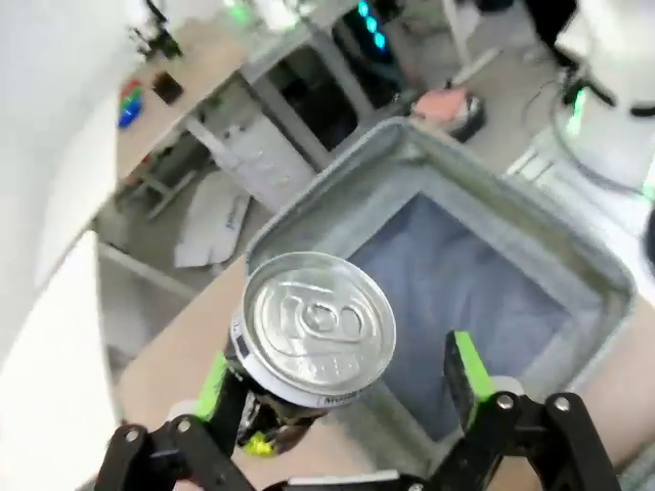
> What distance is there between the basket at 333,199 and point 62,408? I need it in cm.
71.3 centimetres
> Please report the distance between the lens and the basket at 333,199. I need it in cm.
37.7 centimetres
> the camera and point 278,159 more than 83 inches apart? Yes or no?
no
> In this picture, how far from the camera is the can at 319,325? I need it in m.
0.119 metres
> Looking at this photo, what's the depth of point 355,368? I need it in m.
0.112 metres
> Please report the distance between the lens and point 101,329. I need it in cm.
61.6 centimetres
